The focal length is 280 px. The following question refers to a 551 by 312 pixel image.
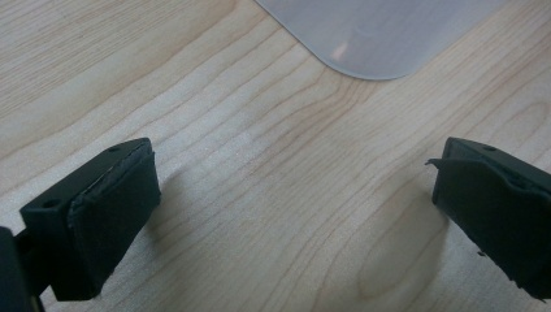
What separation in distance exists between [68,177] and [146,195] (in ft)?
0.064

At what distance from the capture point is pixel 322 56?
11.7 centimetres

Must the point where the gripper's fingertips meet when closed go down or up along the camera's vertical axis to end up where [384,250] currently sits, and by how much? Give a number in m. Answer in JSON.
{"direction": "down", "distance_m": 0.024}

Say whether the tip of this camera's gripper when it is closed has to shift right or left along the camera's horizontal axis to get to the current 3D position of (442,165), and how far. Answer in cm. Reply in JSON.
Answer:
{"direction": "right", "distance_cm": 3.8}

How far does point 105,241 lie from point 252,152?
0.174 feet

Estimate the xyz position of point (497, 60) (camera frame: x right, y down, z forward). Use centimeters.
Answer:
(9.4, -4.0, 11.8)

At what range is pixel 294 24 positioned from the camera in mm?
124

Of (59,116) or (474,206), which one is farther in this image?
(59,116)

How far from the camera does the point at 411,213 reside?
93 mm

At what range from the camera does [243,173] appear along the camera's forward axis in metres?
0.098

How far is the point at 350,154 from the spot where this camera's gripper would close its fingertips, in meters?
0.021

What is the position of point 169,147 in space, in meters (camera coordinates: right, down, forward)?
(-0.038, -0.003, 0.102)

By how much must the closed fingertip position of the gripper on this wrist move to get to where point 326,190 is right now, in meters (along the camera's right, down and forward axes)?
(0.007, 0.005, -0.016)

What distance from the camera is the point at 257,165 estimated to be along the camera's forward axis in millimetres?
99

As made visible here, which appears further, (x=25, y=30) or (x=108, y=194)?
(x=25, y=30)

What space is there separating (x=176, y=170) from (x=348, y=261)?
0.213 feet

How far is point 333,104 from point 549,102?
0.085 metres

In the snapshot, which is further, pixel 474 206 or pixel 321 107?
pixel 321 107

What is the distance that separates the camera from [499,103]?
0.110m

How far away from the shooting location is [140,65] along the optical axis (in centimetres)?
11.6

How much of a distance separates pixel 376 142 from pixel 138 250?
0.089 meters

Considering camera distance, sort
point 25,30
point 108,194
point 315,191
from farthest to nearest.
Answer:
point 25,30 > point 315,191 > point 108,194

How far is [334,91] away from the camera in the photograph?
11.1cm

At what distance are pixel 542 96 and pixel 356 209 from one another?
0.298 ft

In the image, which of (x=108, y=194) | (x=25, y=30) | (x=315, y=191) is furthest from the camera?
(x=25, y=30)

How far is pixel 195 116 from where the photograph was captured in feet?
0.350

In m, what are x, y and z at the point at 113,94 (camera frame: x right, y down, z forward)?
(-0.063, -0.024, 0.110)
